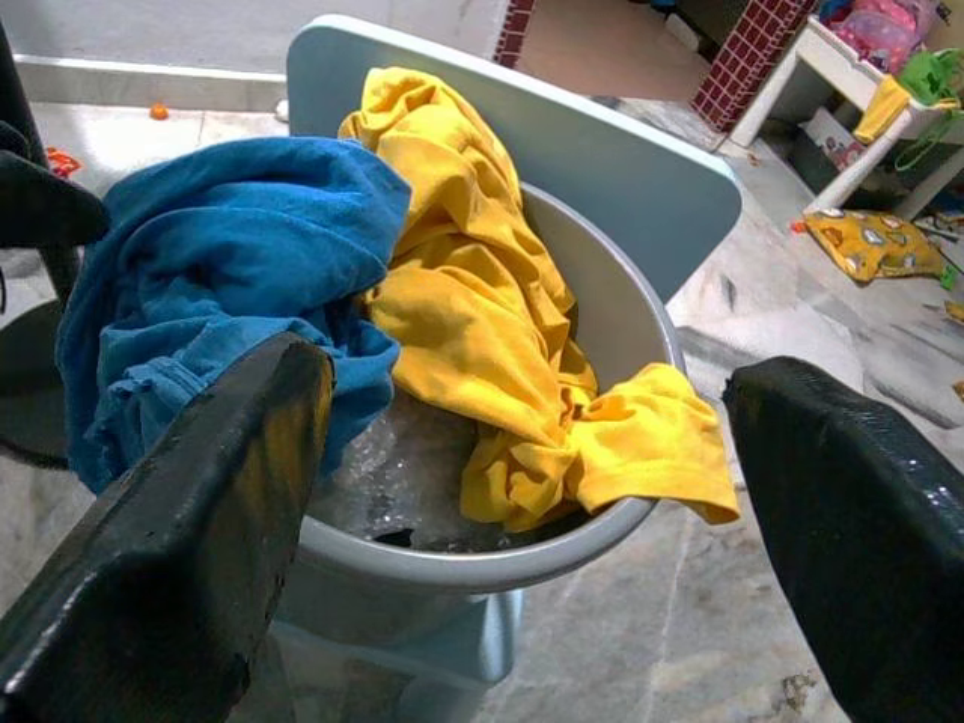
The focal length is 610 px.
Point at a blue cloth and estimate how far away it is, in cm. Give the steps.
Location: (243, 241)
Opposite edges: (61, 326), (351, 298)
Size in the image = √((351 − 61)² + (326 − 298)²) = 291 px
Physical size ≈ 13.8 cm
Distance = focal length × physical size ÷ size in the image = 610 × 13.8 ÷ 291 = 28.9 cm
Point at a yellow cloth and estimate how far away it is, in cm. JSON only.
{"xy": [476, 302], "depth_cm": 37.7}
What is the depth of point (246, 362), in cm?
8.6
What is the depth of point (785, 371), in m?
0.091
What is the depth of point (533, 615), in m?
0.900
